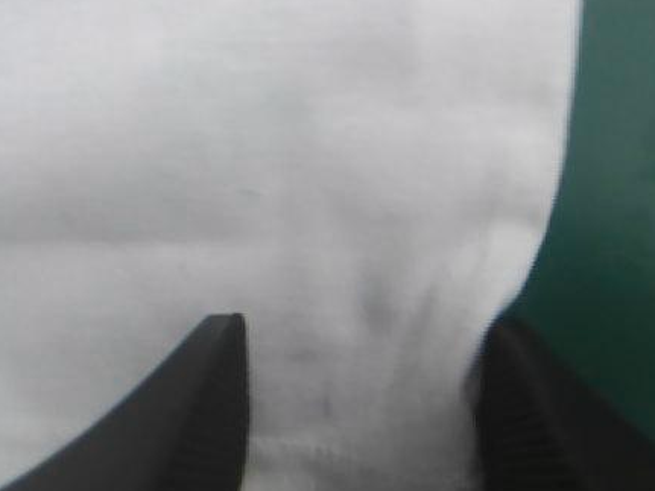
The estimated depth of the spot at (303,316) from the camera is 12.6 cm.
The spot at (131,0) is at a depth of 11.8 cm.
From the viewpoint of this photo, the spot at (107,242) is 13.0 cm away.
Between the spot at (502,102) and the spot at (430,22), the distance is 1.7 cm.
Straight-line distance, the spot at (303,316) to the spot at (187,8): 5.3 cm.
The direct distance between the spot at (131,0) and the spot at (107,242) works out to 4.0 cm.
